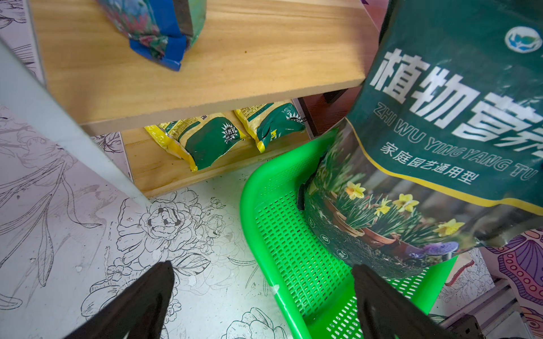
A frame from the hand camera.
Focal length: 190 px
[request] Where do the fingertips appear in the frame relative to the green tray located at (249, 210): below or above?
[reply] below
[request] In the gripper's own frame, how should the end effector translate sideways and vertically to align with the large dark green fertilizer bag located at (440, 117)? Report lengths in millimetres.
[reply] 131 mm right; 55 mm up
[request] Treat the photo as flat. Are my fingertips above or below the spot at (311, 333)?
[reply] above
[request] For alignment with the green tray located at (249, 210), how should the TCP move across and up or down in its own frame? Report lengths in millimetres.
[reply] 15 mm left; 52 mm down
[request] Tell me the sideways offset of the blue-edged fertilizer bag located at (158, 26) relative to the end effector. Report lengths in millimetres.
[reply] 53 mm left
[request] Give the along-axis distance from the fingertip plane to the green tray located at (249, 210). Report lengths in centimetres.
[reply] approx. 11.0 cm
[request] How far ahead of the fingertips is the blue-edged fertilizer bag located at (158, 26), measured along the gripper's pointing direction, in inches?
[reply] approx. 2.1 in
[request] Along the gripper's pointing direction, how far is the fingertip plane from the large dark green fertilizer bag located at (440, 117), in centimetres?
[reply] approx. 7.8 cm
